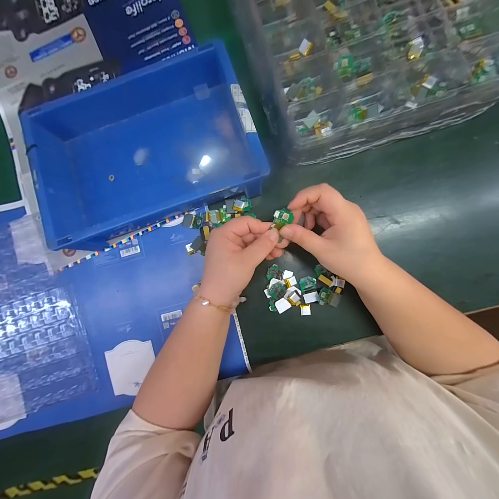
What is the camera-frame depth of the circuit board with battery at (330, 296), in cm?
31.4
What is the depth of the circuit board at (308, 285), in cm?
32.1
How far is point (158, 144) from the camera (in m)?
0.279
